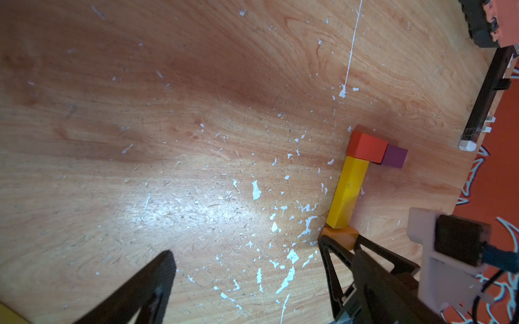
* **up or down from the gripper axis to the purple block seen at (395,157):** down
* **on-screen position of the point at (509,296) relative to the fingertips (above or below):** below
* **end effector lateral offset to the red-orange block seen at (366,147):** 129 mm right
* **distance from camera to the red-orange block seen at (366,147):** 224 mm
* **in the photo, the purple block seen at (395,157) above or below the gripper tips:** above
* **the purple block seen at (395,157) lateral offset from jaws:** 190 mm right
